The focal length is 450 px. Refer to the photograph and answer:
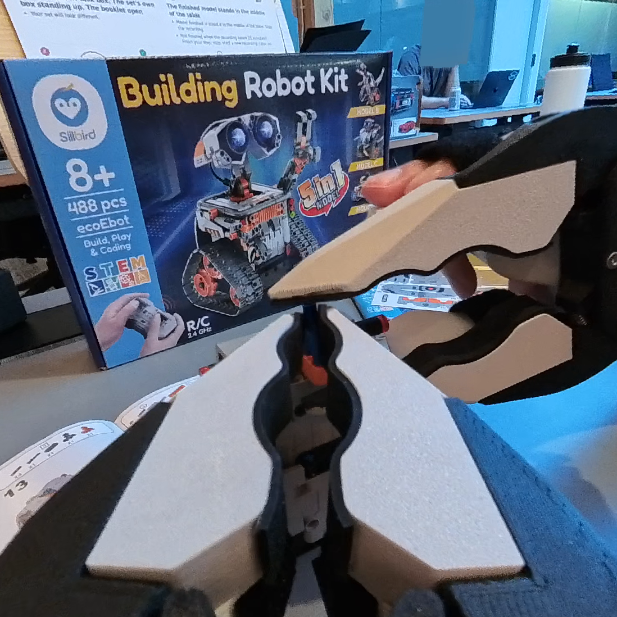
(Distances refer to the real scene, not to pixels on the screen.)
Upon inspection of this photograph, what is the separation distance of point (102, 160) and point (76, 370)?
17.6cm

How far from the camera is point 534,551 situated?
6.2 centimetres

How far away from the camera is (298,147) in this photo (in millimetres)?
420

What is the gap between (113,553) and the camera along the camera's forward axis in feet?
0.208

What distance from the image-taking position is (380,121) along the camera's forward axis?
463 mm

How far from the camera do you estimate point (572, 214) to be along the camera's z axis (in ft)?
0.517

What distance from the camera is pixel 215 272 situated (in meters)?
0.414

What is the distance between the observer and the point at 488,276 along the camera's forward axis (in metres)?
0.458

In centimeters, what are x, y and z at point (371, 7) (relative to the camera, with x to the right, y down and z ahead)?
(65.1, -301.0, 495.3)

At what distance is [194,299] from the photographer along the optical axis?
41.1 cm

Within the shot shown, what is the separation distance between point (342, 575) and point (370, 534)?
0.159 meters

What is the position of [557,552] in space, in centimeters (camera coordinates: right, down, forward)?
(3.7, 3.6, 6.2)

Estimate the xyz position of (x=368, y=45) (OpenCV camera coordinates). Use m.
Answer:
(0.640, -2.677, 5.011)

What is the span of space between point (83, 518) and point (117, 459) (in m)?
0.012

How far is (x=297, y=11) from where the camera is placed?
315.5 centimetres
